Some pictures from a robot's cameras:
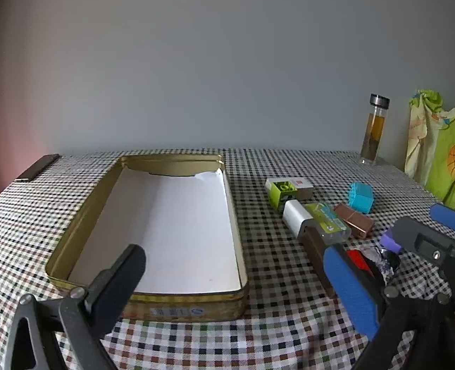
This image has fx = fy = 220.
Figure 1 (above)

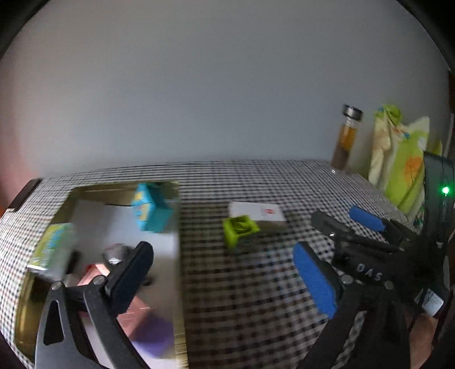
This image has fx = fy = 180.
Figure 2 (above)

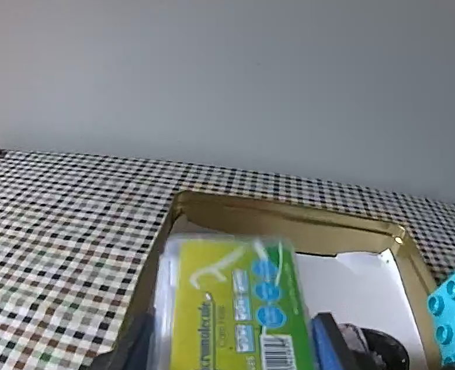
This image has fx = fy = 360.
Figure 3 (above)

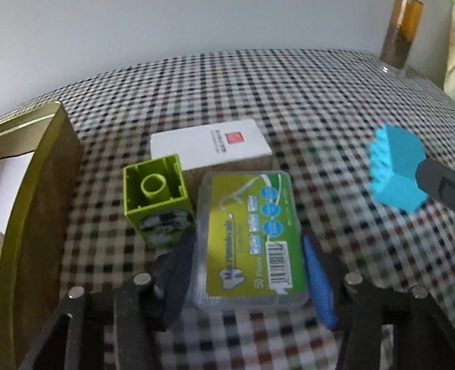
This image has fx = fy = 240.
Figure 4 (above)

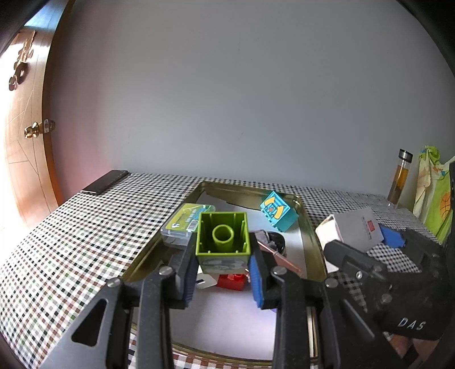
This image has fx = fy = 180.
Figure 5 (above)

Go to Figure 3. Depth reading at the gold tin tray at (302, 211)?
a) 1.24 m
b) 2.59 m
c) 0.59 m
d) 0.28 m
d) 0.28 m
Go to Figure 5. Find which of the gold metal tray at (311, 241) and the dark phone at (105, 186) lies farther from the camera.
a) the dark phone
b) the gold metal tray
a) the dark phone
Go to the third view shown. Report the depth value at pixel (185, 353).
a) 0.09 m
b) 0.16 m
a) 0.09 m
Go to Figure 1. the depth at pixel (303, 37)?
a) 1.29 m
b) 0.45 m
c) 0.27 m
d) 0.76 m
b) 0.45 m
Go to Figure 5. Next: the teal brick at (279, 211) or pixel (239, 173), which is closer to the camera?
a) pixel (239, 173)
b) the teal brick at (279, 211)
b) the teal brick at (279, 211)
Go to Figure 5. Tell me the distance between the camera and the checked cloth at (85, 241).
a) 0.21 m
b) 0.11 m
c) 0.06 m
a) 0.21 m
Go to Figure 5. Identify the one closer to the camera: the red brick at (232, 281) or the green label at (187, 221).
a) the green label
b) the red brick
b) the red brick
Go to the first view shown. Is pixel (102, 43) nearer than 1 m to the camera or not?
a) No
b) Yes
b) Yes
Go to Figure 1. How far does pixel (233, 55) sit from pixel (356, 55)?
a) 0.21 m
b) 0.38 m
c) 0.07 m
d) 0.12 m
b) 0.38 m
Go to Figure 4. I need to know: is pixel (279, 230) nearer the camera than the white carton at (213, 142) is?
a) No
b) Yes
b) Yes
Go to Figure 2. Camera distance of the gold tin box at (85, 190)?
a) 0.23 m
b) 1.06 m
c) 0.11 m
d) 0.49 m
a) 0.23 m
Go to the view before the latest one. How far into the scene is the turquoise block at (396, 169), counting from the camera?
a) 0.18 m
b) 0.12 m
b) 0.12 m
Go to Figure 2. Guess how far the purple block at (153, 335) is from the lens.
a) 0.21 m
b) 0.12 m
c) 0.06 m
b) 0.12 m
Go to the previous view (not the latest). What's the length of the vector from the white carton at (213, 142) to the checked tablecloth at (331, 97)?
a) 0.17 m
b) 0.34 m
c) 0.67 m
a) 0.17 m
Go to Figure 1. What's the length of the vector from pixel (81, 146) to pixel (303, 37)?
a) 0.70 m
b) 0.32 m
a) 0.70 m
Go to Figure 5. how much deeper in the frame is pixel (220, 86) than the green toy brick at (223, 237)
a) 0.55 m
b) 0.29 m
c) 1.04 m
b) 0.29 m
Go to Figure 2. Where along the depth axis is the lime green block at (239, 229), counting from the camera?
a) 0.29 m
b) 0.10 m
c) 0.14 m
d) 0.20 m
d) 0.20 m
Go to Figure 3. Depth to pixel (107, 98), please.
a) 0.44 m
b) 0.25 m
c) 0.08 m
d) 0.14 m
a) 0.44 m
